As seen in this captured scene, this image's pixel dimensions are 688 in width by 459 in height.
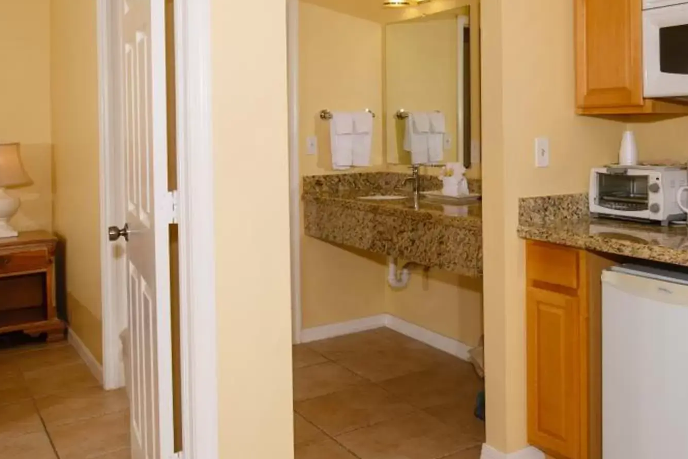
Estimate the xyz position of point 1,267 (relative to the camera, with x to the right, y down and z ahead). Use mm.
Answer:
(-1988, 180, 4915)

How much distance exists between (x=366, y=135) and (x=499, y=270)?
209 cm

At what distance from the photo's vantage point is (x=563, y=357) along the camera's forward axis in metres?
2.61

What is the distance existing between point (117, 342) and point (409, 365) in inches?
60.7

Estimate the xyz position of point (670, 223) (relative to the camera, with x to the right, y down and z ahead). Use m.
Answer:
(1.23, -0.01, 2.49)

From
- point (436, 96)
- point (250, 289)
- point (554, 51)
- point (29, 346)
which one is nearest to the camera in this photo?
point (250, 289)

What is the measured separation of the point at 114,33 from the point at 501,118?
85.1 inches

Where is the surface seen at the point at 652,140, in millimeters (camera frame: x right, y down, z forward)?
(1353, -381, 2870)

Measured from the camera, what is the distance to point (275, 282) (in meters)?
2.28

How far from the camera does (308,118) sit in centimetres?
452

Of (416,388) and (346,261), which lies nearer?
(416,388)

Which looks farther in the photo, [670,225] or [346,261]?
[346,261]

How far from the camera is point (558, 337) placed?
8.60ft

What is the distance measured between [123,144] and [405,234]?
136 cm

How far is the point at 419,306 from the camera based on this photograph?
4.61 metres

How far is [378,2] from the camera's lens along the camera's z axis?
4661 mm

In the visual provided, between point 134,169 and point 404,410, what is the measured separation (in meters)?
1.74

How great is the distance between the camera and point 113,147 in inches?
153

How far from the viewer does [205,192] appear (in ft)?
6.99

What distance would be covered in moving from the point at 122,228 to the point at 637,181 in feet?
6.29

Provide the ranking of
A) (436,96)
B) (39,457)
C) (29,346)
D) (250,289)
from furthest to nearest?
(29,346)
(436,96)
(39,457)
(250,289)

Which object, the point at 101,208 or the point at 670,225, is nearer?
the point at 670,225

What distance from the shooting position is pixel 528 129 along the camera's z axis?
266 centimetres
